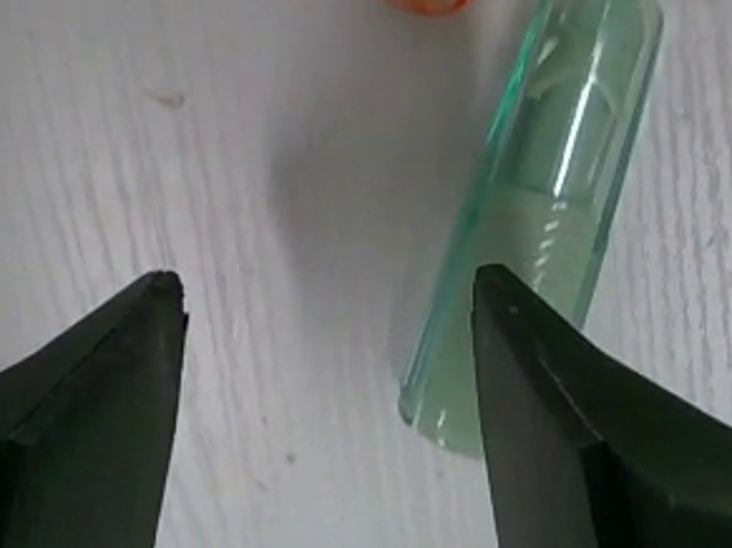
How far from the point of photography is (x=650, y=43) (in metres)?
0.155

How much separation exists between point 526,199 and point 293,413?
60 millimetres

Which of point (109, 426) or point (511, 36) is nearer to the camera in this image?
point (109, 426)

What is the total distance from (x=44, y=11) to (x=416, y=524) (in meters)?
0.116

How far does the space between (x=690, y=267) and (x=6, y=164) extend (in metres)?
0.123

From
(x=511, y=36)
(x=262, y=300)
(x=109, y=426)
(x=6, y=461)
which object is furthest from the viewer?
(x=262, y=300)

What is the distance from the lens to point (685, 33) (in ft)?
0.523

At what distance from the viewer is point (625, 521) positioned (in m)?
0.065

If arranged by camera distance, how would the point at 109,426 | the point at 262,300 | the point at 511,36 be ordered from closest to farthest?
1. the point at 109,426
2. the point at 511,36
3. the point at 262,300

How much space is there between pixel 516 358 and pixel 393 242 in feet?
0.232

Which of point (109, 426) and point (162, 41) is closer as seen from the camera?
point (109, 426)

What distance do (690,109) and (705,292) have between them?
0.107 feet

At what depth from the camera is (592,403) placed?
0.093 m

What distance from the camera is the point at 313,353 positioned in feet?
0.606

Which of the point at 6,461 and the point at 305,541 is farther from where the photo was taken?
the point at 305,541

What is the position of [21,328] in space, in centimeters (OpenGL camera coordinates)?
(-6.5, -1.0, -18.9)

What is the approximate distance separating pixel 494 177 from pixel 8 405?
95 mm

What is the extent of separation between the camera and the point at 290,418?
0.623 ft

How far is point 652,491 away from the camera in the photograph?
0.067 metres

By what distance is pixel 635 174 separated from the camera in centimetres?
16.8

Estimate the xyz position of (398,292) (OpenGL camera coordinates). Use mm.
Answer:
(6, -3, -179)

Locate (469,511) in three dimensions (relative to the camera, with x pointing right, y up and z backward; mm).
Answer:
(19, -44, -193)

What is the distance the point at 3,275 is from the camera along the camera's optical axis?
0.610 ft
